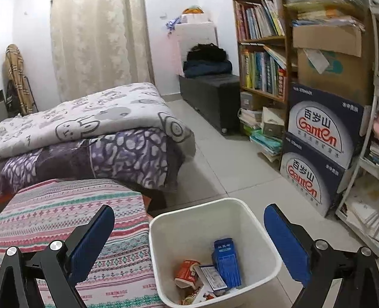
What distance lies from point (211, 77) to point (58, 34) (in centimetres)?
231.7

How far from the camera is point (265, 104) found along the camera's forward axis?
3.580ft

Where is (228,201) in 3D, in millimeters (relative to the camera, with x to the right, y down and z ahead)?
(90, 111, 417)

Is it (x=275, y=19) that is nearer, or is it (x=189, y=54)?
(x=275, y=19)

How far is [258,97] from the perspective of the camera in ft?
3.460

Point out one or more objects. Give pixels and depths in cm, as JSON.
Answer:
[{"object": "bookshelf", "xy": [262, 41], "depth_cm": 80.5}]

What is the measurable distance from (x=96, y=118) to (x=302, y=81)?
33.51 inches

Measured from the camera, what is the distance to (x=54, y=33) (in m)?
1.670

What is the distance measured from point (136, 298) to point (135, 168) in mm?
416

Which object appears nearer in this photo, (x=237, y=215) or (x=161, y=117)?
(x=237, y=215)

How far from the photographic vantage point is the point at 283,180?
83.8 cm

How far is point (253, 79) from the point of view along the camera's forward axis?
1.031 m

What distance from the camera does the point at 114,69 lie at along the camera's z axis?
2.213 meters

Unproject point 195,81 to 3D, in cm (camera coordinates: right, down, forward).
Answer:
(5.2, -66.1, 161.4)

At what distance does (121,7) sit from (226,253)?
287.2 centimetres

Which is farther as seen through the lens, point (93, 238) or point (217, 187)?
point (217, 187)

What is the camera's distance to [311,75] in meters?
0.562

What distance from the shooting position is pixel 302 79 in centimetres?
62.3
